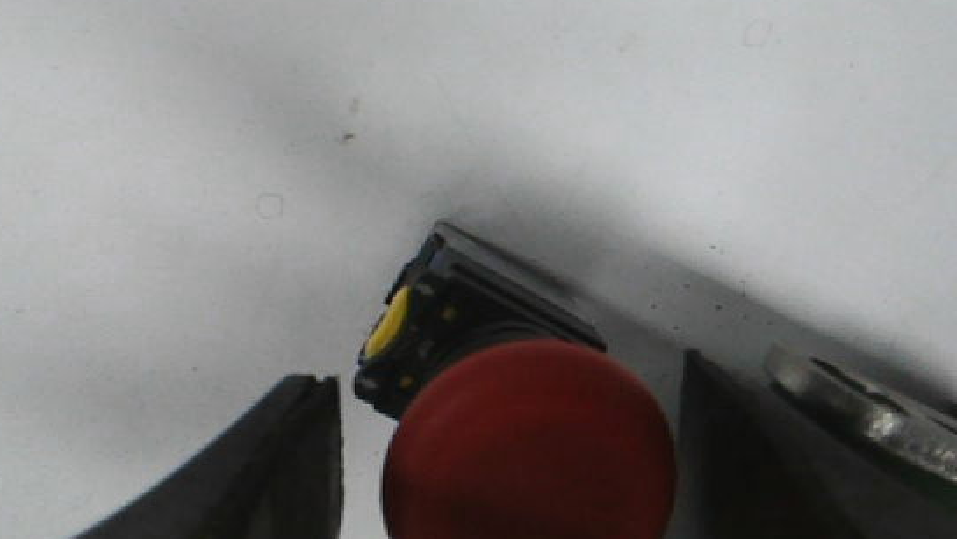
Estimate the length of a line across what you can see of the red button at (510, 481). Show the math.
Physical size ≈ 3.8 cm
Edges: (383, 481), (675, 481)
Size in pixels = 675 - 383 = 292 px
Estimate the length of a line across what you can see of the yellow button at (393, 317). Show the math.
Physical size ≈ 1.3 cm
Edges: (371, 358), (410, 289)
Size in pixels = √((410 - 371)² + (358 - 289)²) = 79 px
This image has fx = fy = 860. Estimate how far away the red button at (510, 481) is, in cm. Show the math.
Distance = focal length · physical size / size in pixels = 860 · 3.8 / 292 = 11.2 cm
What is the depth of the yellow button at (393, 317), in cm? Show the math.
Distance = focal length · physical size / size in pixels = 860 · 1.3 / 79 = 14.2 cm
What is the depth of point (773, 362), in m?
0.132
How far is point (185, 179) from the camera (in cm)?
16.7
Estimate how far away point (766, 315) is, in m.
0.193
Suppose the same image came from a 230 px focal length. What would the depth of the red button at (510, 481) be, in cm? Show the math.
Distance = focal length · physical size / size in pixels = 230 · 3.8 / 292 = 3.0 cm
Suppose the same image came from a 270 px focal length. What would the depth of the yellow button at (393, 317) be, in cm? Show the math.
Distance = focal length · physical size / size in pixels = 270 · 1.3 / 79 = 4.4 cm
